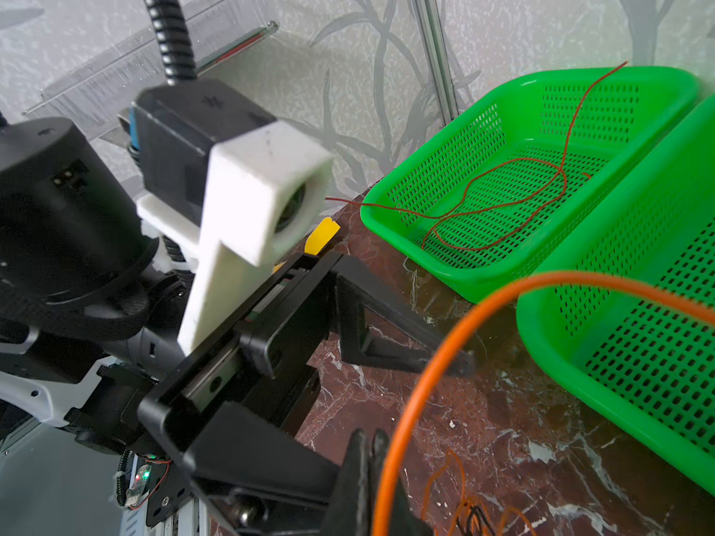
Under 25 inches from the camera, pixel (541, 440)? Yes
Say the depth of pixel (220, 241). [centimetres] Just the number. 8.4
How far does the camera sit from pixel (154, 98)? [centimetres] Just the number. 7.1
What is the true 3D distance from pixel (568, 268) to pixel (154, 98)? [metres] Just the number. 0.296
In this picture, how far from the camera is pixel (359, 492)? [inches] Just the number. 2.7
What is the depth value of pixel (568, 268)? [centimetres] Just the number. 25.6
